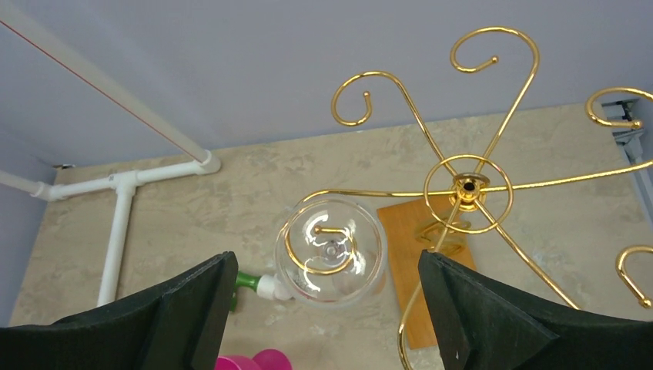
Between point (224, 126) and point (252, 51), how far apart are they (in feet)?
0.646

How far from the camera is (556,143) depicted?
545 millimetres

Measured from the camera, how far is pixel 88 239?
671 mm

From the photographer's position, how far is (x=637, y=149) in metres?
0.526

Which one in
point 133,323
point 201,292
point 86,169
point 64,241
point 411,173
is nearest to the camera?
point 133,323

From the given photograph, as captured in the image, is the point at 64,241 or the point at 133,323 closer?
the point at 133,323

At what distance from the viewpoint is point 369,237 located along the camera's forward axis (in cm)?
20.3

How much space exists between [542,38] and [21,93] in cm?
79.3

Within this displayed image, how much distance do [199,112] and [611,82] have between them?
2.219ft

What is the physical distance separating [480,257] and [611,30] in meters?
0.346

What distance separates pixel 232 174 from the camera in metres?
0.655

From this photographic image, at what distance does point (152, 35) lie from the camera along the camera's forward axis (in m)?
0.437

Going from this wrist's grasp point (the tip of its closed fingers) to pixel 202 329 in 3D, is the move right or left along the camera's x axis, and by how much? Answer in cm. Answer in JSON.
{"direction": "left", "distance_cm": 4.1}

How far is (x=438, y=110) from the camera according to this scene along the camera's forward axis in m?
0.583

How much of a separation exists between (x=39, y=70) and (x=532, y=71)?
63.8cm

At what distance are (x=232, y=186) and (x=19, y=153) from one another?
18.25 inches

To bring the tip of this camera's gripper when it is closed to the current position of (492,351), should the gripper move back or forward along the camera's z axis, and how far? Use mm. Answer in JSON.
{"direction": "back", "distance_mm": 64}

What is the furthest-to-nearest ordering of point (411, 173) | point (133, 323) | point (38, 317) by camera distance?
point (38, 317) → point (411, 173) → point (133, 323)

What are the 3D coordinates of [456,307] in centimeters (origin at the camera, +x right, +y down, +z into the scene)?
(4.0, 3.8, 10.7)

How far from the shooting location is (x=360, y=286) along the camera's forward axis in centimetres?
19.6

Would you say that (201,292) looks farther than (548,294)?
No

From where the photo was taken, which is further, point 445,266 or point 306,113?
point 306,113

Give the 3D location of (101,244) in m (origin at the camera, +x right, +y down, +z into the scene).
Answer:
(-0.461, 0.109, 0.658)

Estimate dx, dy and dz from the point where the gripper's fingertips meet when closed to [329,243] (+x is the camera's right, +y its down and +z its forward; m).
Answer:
(0.000, 0.008, 0.062)

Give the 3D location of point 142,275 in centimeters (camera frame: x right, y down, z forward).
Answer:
(-35.2, 15.9, 61.5)

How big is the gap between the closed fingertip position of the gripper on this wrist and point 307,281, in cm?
6.4

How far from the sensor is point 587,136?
539 millimetres
